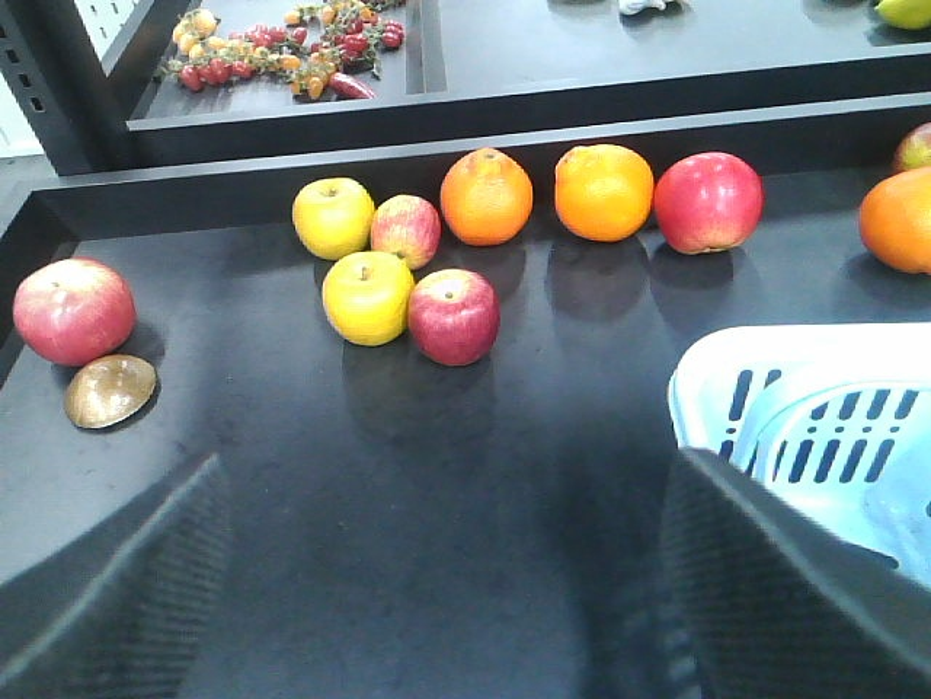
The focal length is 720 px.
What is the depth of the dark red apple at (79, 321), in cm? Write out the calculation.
True size ~ 8.7 cm
Endpoints: (52, 264), (96, 357)
Size in the image = sqrt((96 - 52)**2 + (357 - 264)**2) = 103 px
Distance from the camera = focal length * true size / size in the image = 720 * 8.7 / 103 = 60.8 cm
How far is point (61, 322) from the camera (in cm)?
59.3
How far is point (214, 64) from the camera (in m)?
1.003
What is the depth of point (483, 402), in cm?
58.3
